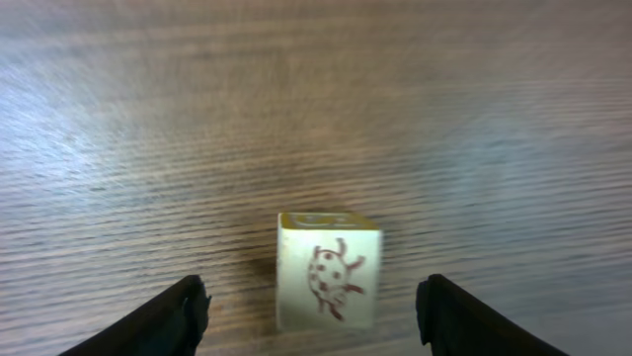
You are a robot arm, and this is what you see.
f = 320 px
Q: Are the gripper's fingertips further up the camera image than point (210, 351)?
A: Yes.
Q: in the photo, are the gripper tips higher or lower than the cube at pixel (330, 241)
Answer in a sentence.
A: The gripper tips are lower in the photo.
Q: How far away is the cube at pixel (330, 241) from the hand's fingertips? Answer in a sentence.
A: The gap between the jaw tips and the cube at pixel (330, 241) is about 17 millimetres.
